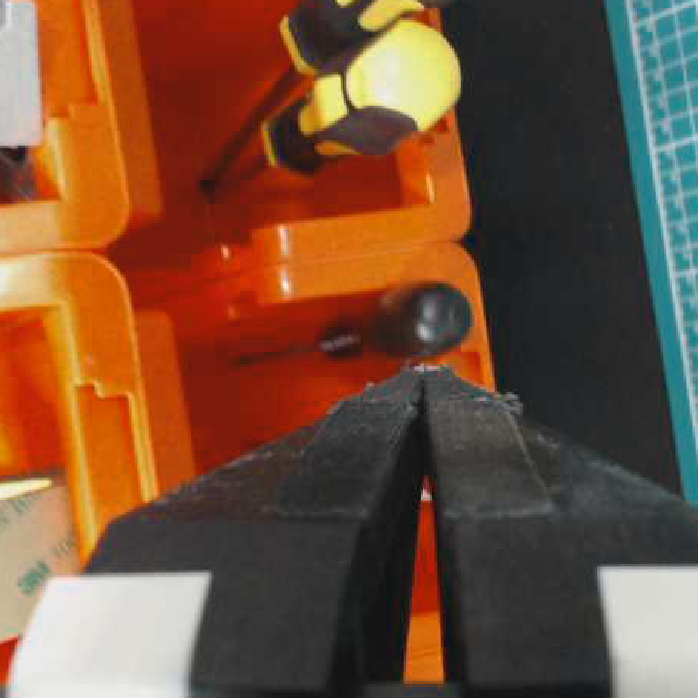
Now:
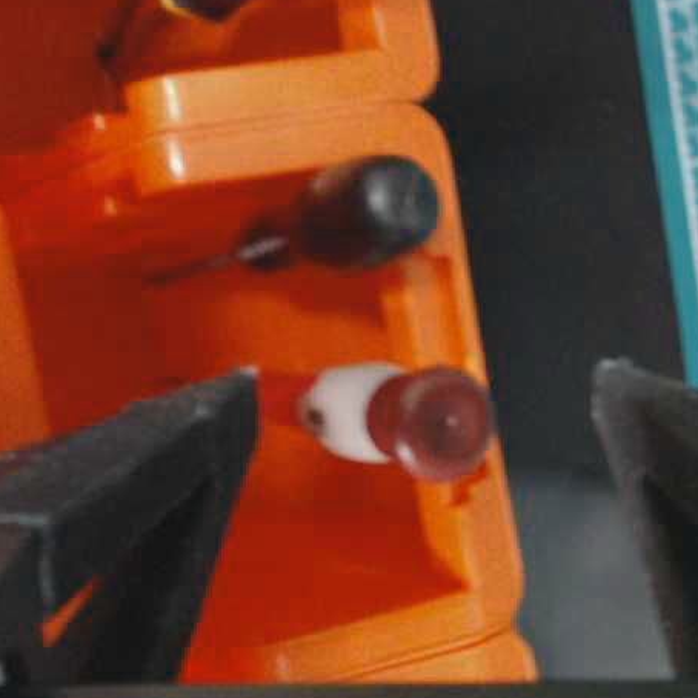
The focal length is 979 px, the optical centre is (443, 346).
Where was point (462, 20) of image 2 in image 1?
[491, 154]
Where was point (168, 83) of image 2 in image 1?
[281, 230]
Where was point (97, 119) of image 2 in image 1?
[223, 249]
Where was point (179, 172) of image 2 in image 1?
[287, 292]
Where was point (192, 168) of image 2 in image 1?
[297, 289]
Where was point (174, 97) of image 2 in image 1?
[285, 239]
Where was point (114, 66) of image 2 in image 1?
[213, 195]
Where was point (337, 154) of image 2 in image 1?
[398, 279]
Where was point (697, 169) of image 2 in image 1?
[681, 279]
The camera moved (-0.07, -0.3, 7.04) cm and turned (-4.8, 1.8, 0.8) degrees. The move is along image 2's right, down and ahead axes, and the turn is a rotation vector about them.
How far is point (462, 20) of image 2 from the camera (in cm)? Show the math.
Same point in image 1: (491, 154)
Lens distortion: small
Corrected for the turn = (491, 154) rotated by (4.8, -1.8, -0.8) degrees = (458, 67)
Parallax in y = 67 − 20 = 47 px
Pixels from centre = 67 − 346 = -279 px
Depth = (focal length × move down − pixels from centre × move ahead) / parallax = (979 × (-0.3) − (-279) × 7.04) / 47 = (-293.7 − (-1964.16)) / 47 = 1670.46 / 47 = 35.5 cm
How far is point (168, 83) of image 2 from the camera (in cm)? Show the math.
Same point in image 1: (281, 230)
Lens distortion: small
Corrected for the turn = (281, 230) rotated by (4.8, -1.8, -0.8) degrees = (245, 147)
Parallax in x = 245 − 168 = 77 px
Pixels from centre = 245 − 443 = -198 px
Depth = (focal length × move right − pixels from centre × move ahead) / parallax = (979 × (-0.07) − (-198) × 7.04) / 77 = (-68.53 − (-1393.92)) / 77 = 1325.39 / 77 = 17.2 cm
